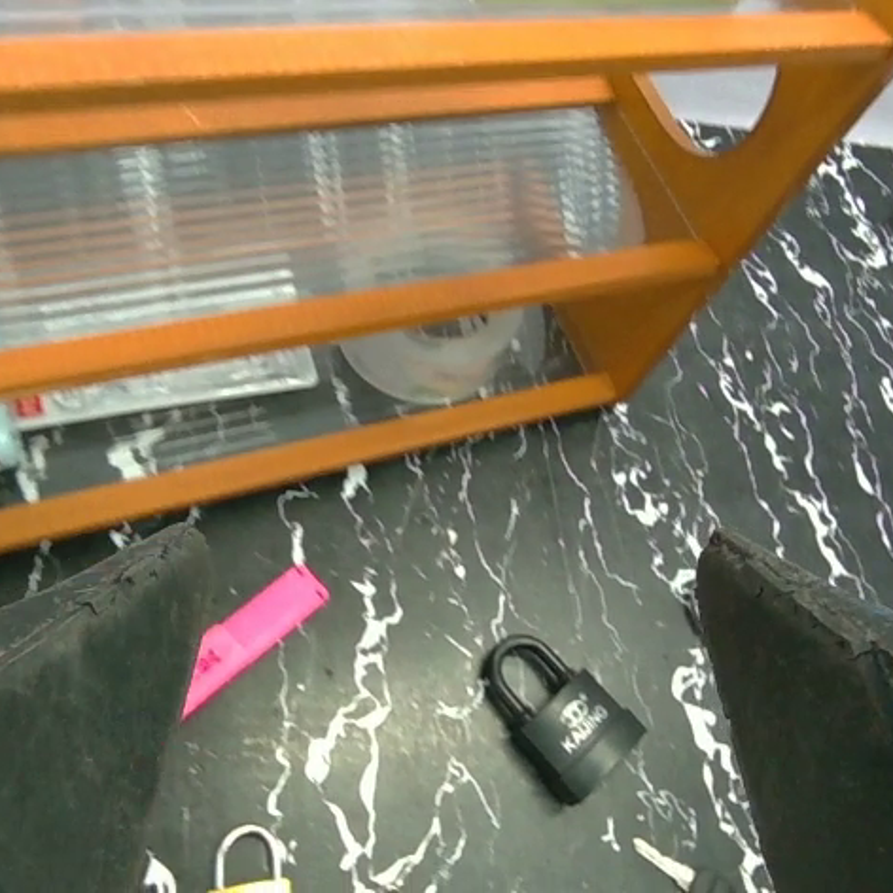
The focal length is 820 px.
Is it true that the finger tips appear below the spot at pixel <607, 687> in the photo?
No
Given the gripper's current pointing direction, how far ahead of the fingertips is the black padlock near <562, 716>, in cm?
8.4 cm
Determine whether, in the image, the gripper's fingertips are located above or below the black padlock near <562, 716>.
Above
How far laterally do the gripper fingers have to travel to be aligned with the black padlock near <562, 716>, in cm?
Right 5.4 cm
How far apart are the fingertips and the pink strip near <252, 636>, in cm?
31.0 cm
